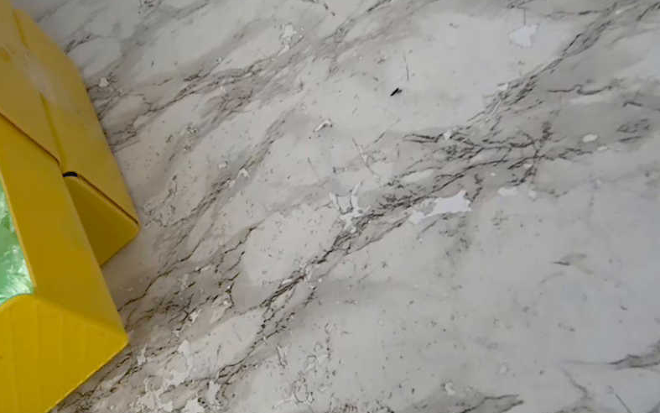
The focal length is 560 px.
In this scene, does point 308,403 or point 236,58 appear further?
point 236,58

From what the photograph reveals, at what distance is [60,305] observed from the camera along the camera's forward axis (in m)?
0.222

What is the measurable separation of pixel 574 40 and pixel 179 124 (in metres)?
0.268

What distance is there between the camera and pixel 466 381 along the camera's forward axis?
0.270 meters

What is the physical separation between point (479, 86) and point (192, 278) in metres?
0.206

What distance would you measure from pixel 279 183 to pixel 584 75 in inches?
7.11

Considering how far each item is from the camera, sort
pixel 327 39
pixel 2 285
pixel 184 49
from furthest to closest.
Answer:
pixel 184 49, pixel 327 39, pixel 2 285

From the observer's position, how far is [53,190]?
0.287m

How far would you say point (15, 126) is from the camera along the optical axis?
29.6 cm

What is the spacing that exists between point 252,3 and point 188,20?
6.2 centimetres

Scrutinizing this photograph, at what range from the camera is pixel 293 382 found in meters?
0.300

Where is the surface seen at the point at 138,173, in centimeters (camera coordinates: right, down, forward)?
(-14.6, -2.2, 42.2)

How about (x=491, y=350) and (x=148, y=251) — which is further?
(x=148, y=251)

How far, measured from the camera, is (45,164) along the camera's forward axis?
304mm

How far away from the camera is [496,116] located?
33.2 centimetres

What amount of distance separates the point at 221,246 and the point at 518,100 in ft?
0.633

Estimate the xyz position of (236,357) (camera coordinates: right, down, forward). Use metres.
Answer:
(-0.055, 0.083, 0.319)

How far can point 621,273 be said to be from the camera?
269 mm

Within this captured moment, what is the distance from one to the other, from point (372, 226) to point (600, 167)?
0.385 ft

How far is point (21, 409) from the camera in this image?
248 mm

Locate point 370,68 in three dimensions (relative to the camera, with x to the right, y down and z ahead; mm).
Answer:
(24, -82, 384)

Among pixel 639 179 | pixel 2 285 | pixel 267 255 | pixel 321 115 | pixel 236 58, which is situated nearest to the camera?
pixel 2 285

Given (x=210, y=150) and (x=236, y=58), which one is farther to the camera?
(x=236, y=58)
